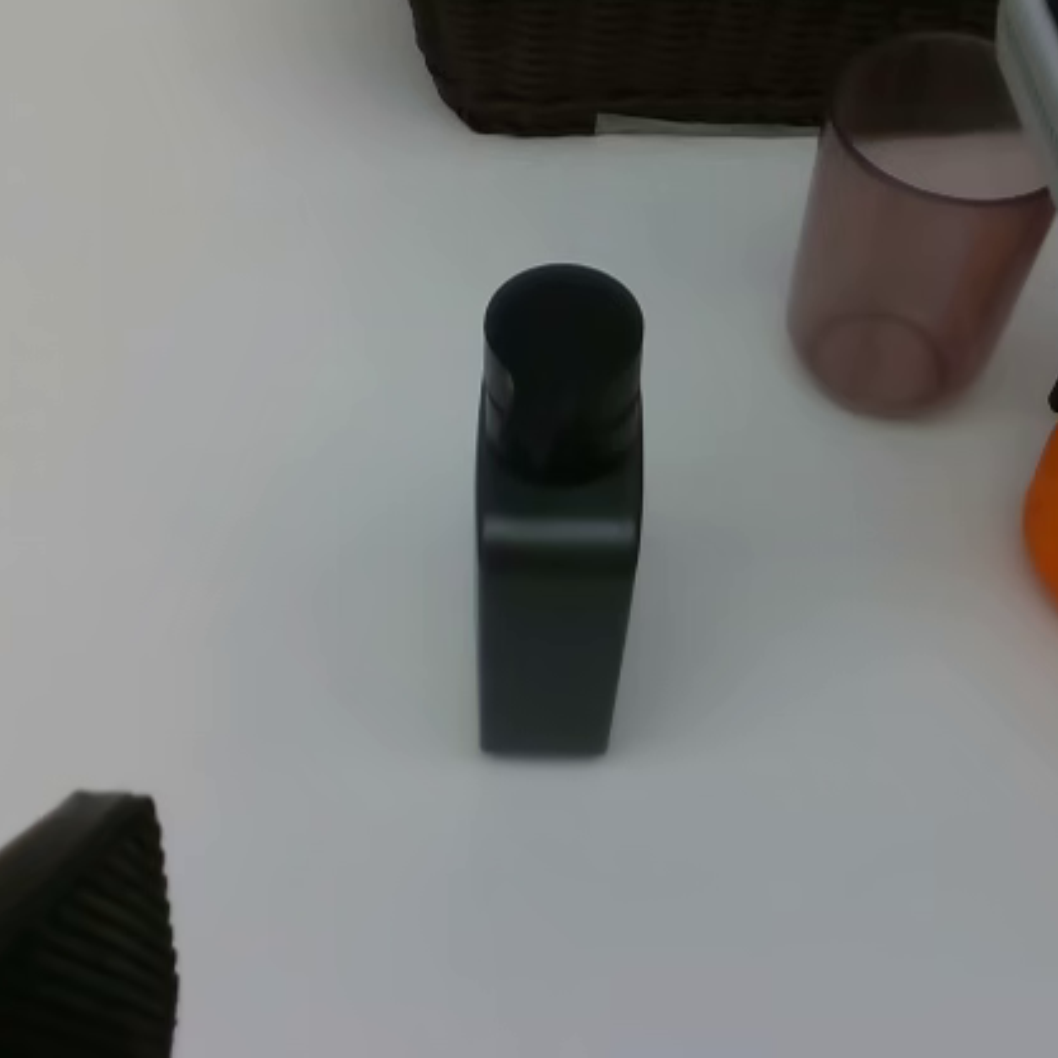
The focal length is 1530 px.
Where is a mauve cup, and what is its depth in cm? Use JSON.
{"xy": [914, 251], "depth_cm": 39.9}
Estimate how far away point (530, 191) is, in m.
0.521
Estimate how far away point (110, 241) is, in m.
0.491
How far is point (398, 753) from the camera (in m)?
0.395
